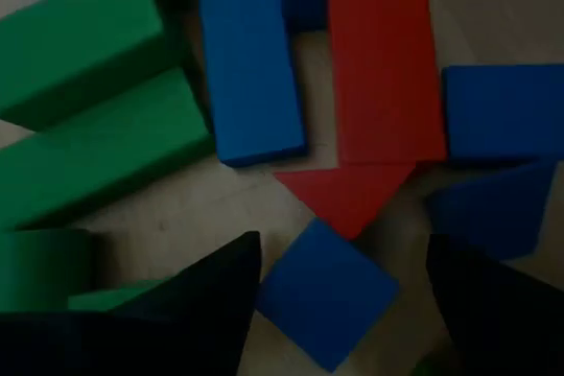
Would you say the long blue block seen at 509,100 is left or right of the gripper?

Right.

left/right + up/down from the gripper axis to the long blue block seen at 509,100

Right 1.8 in and up 1.8 in.

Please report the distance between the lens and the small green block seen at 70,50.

4.0 in.

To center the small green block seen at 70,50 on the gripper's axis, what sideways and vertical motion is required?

Left 3.4 in and up 2.3 in.

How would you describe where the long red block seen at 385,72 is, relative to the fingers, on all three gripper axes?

Right 0.4 in, up 2.1 in and forward 0.3 in.

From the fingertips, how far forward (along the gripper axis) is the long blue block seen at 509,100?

0.3 in.

